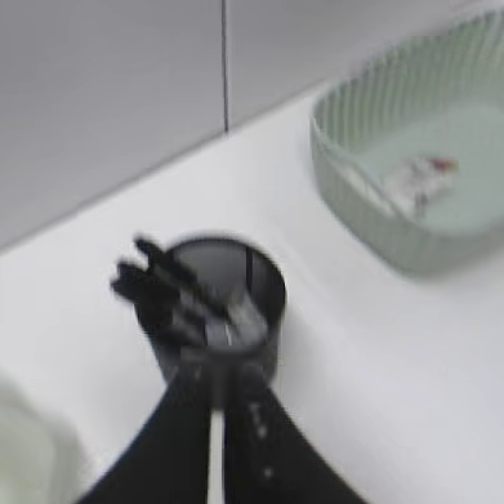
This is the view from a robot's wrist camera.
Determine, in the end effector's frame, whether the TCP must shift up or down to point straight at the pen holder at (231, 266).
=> down
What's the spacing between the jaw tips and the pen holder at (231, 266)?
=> 9.7 in
